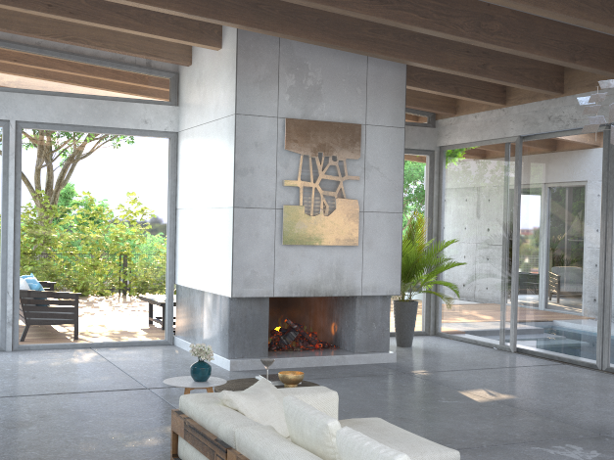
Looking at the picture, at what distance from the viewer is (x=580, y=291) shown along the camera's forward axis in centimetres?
997

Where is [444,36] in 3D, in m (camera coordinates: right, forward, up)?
(1.28, 8.10, 1.80)

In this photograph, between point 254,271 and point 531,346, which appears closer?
point 254,271

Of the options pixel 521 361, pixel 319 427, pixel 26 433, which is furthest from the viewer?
pixel 521 361

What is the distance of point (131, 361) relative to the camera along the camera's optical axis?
9.54 m

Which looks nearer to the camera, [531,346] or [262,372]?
[262,372]

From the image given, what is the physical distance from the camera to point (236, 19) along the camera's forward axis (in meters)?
8.40

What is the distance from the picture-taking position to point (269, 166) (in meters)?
9.22

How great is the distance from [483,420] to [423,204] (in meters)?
5.92

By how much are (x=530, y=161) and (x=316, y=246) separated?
10.5 feet

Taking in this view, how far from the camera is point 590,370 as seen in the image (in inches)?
378

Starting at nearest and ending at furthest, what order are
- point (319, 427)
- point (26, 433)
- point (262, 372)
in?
1. point (319, 427)
2. point (26, 433)
3. point (262, 372)

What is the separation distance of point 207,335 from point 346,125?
2.83 m

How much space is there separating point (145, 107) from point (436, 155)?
4268mm

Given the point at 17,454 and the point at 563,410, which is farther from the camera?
the point at 563,410

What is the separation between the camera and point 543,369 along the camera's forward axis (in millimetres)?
9604

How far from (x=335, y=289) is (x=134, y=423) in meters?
3.48

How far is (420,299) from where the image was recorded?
1253 cm

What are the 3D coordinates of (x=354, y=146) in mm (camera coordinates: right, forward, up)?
(519, 9583, 921)

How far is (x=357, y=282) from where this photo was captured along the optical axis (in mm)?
9669

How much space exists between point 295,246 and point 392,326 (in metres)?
3.49

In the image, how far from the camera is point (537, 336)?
1064cm

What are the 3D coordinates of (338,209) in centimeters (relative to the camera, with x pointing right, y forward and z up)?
(34, 951, 22)
